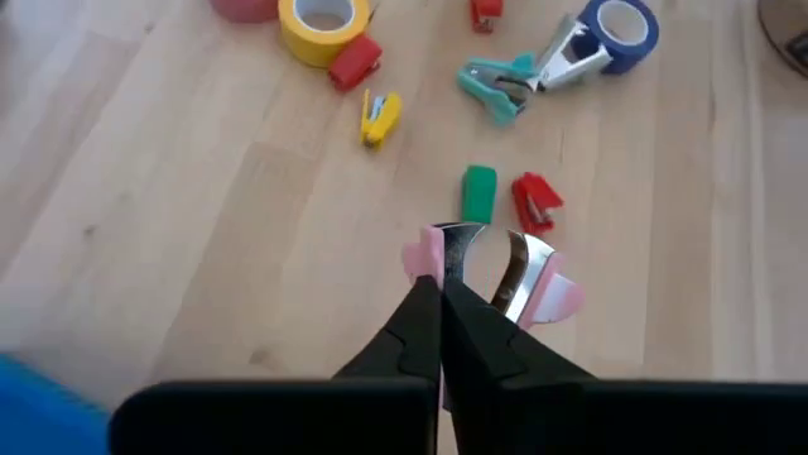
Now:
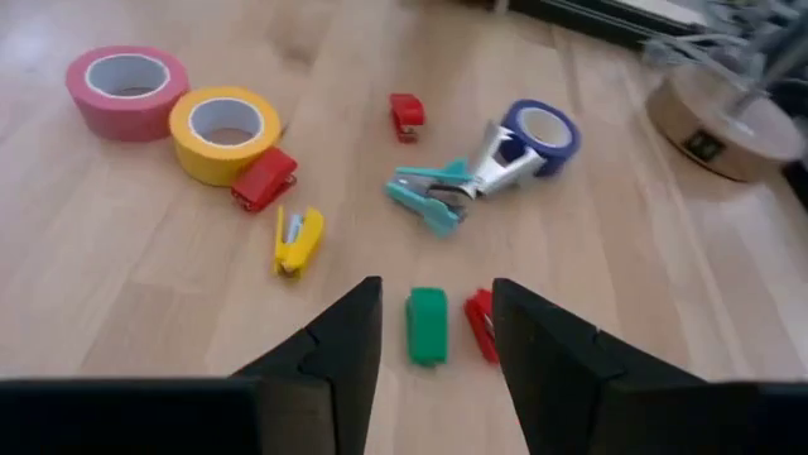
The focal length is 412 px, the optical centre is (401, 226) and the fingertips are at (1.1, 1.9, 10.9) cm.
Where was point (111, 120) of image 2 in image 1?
[228, 2]
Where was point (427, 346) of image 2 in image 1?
[476, 213]
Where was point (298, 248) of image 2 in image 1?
[379, 124]
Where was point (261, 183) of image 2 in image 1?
[352, 67]
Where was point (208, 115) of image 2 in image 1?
[310, 1]
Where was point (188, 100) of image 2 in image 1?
out of view
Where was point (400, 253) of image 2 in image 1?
[464, 135]
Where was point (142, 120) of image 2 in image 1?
[253, 3]
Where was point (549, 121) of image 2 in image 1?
[629, 17]
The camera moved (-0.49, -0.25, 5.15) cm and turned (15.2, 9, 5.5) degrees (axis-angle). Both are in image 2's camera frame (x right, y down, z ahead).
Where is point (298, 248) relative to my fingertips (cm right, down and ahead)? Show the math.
In image 1: (379, 124)
Lens distortion: small
Corrected for the turn = (379, 124) rotated by (-15.2, -9, -5.5) degrees = (310, 240)
Shift in x = 310 − 298 = 12 px
Pixels from centre = 310 − 401 = -91 px
Depth = (focal length × move right − pixels from centre × move ahead) ÷ shift = (412 × (-0.49) − (-91) × 5.15) ÷ 12 = (-201.88 − (-468.65)) ÷ 12 = 266.77 ÷ 12 = 22.2 cm
Right of the camera = (x − centre x) × depth ÷ focal length = (298 − 401) × 22.2 ÷ 412 = -5.5 cm
Down from the camera = (y − centre y) × depth ÷ focal length = (248 − 226) × 22.2 ÷ 412 = 1.2 cm
From the fingertips = (right, down, depth) − fingertips = (-5.5, 1.2, 22.2) − (1.1, 1.9, 10.9) = (-6.6, -0.7, 11.3) cm
Between the fingers? no
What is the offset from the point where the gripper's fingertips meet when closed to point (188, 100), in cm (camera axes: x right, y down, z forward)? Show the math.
In image 1: out of view, so can't triangulate
Depth ≈ 24.1 cm
Right of the camera = (x − centre x) × depth ÷ focal length = (188 − 401) × 24.1 ÷ 412 = -12.5 cm
Down from the camera = (y − centre y) × depth ÷ focal length = (100 − 226) × 24.1 ÷ 412 = -7.4 cm
From the fingertips = (right, down, depth) − fingertips = (-12.5, -7.4, 24.1) − (1.1, 1.9, 10.9) = (-13.6, -9.3, 13.2) cm
Between the fingers? no
